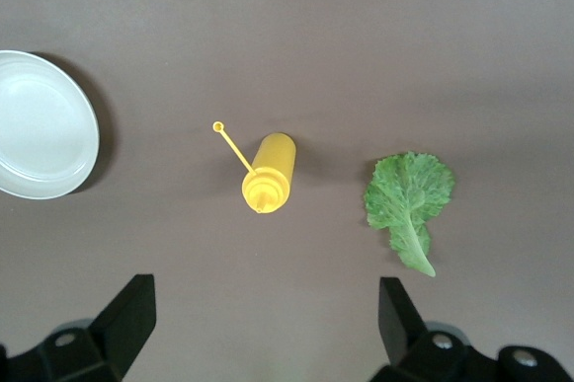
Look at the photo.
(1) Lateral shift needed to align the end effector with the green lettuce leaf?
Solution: I'd say 0.159 metres right.
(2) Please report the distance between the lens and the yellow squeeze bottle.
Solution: I'd estimate 0.361 metres.
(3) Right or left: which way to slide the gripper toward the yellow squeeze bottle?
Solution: I'd say left.
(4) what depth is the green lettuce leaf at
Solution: Looks like 0.492 metres.
